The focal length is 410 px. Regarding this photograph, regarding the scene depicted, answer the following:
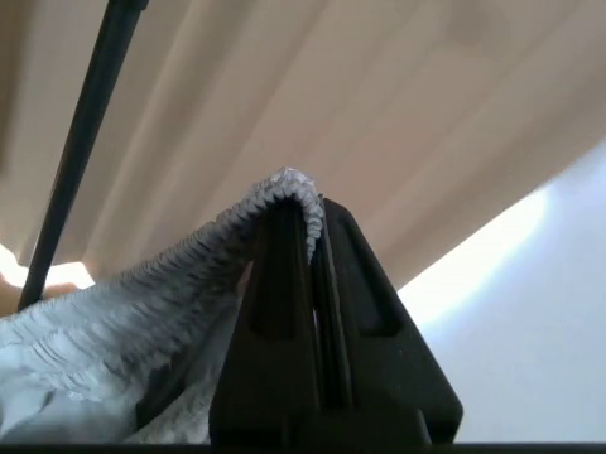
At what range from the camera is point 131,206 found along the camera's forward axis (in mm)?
709

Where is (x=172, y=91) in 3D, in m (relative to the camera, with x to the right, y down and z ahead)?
(-0.182, -0.188, 0.559)

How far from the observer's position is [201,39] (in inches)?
20.28

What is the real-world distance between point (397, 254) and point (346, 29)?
1.696 ft

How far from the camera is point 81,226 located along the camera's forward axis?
720 millimetres

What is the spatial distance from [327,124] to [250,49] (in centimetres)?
17.3

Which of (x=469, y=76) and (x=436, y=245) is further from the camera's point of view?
(x=436, y=245)

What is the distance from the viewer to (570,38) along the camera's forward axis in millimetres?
609

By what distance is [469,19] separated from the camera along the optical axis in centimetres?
56.3

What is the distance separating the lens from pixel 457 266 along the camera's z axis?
915 millimetres

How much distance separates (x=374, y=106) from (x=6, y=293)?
72.5 cm

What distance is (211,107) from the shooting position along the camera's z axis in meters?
0.592

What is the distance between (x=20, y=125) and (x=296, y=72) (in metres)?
0.400

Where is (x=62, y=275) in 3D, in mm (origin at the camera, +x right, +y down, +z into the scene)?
(-485, 99, 796)

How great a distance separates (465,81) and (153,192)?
0.533 metres

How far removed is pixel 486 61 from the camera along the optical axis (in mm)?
617

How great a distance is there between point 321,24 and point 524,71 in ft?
1.083

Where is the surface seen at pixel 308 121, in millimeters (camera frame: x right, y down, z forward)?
(8, -163, 642)

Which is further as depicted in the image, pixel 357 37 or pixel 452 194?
pixel 452 194

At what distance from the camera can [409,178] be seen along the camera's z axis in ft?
2.561
